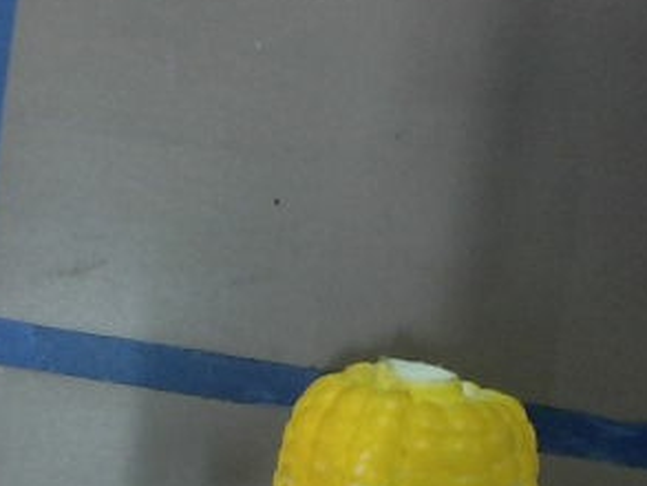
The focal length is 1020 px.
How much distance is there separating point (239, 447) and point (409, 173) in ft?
0.228

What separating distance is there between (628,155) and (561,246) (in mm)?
23

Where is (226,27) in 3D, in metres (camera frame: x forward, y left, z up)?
(0.219, 0.021, 0.045)

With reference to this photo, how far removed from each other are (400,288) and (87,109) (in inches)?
3.03

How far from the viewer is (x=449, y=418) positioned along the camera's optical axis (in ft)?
0.584

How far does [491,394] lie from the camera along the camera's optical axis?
0.193 m

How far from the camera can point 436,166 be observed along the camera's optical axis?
0.221 meters

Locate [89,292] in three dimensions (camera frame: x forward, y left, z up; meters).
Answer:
(0.219, 0.050, -0.011)

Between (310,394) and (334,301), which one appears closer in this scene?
(310,394)

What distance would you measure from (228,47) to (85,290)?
60mm

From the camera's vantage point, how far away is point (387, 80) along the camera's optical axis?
8.67 inches

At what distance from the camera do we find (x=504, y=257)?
221mm

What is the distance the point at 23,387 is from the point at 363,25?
0.349 ft

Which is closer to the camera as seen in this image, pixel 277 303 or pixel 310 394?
pixel 310 394

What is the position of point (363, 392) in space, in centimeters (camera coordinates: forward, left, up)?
(18.4, -0.7, -2.7)

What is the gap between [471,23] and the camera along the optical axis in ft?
0.724

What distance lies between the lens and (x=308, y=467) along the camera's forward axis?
18.3cm

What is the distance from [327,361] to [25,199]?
0.241 feet

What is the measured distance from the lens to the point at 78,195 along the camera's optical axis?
218 mm

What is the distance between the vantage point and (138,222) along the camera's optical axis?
21.9 centimetres

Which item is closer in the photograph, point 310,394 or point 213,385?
point 310,394
